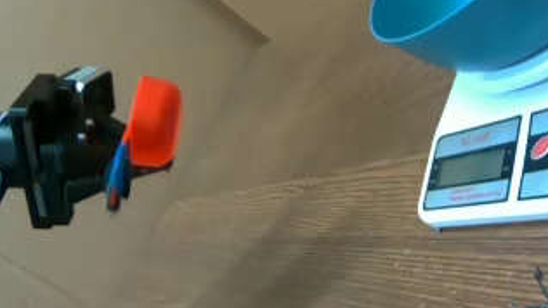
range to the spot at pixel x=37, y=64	0.96 m
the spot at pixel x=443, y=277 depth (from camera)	0.35 m
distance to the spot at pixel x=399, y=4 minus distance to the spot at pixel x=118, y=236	-0.60 m
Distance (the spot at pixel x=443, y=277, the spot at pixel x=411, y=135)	0.15 m
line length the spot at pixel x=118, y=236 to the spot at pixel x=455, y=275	0.77 m
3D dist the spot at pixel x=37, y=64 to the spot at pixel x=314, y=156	0.60 m
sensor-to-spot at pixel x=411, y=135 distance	0.47 m
